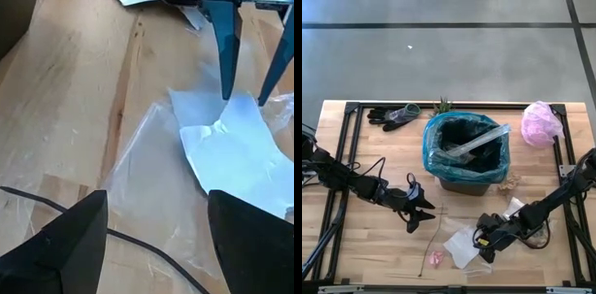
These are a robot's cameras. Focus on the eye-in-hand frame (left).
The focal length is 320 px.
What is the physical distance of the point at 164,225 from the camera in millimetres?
200

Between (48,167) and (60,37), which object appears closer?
(48,167)

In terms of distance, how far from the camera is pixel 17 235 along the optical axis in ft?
0.512

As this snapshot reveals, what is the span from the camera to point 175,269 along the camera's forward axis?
0.612ft

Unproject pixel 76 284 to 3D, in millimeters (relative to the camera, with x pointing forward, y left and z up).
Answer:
(68, 16, -31)

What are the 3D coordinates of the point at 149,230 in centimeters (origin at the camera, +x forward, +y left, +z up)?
(19.2, -0.1, -5.1)

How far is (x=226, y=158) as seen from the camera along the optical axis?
0.831ft

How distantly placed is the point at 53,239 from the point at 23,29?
0.209 m

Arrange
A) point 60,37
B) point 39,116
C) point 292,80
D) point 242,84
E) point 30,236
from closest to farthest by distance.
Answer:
point 30,236, point 39,116, point 60,37, point 242,84, point 292,80

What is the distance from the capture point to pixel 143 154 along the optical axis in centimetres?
22.4

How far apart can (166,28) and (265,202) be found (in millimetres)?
203

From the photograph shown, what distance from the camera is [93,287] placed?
0.084 meters

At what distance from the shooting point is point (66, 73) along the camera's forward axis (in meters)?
0.235

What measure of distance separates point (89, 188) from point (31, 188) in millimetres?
35

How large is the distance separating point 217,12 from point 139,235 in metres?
0.175

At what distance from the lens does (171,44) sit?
0.324 metres

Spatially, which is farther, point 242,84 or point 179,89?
point 242,84

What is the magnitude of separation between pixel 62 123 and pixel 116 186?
0.056 m

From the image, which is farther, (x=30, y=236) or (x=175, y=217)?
(x=175, y=217)

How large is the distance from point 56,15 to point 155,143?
0.143 metres

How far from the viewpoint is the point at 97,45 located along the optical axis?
27.1 centimetres

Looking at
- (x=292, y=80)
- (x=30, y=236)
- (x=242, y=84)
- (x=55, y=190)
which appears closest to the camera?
(x=30, y=236)

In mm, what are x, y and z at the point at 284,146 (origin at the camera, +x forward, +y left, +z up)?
(310, -132, 1)
